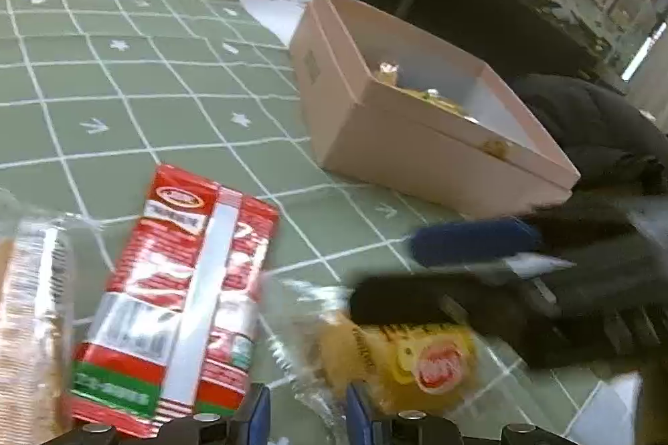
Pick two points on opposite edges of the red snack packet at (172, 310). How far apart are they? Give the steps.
Actual span ≈ 5.7 cm
Endpoints: (106, 287), (254, 340)
Apparent span = √((254 − 106)² + (340 − 287)²) = 157 px
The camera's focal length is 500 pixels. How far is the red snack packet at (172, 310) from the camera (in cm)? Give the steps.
Distance = focal length × actual span ÷ apparent span = 500 × 5.7 ÷ 157 = 18.2 cm
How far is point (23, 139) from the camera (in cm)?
20.8
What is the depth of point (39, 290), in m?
0.133
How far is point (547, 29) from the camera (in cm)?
163.6
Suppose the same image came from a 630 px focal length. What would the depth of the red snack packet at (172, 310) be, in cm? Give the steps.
Distance = focal length × actual span ÷ apparent span = 630 × 5.7 ÷ 157 = 22.9 cm
